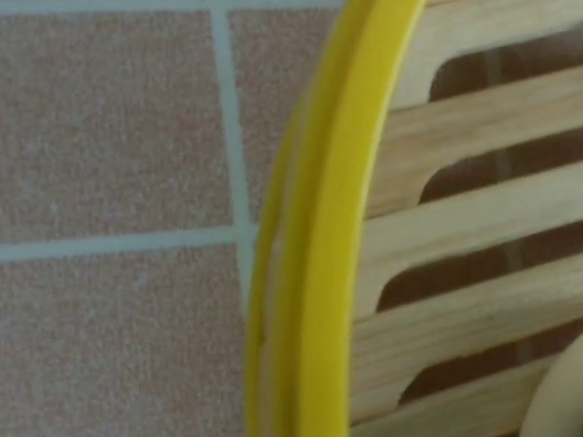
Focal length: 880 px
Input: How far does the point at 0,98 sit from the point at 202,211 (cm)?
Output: 3.6 cm
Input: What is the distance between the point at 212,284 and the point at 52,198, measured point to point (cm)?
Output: 2.9 cm
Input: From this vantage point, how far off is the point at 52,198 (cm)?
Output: 15.3 cm
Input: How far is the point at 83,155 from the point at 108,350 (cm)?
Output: 3.3 cm
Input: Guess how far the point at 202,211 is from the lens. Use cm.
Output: 15.6 cm
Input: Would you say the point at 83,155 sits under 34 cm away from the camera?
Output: yep
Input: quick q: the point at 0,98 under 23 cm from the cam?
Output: yep
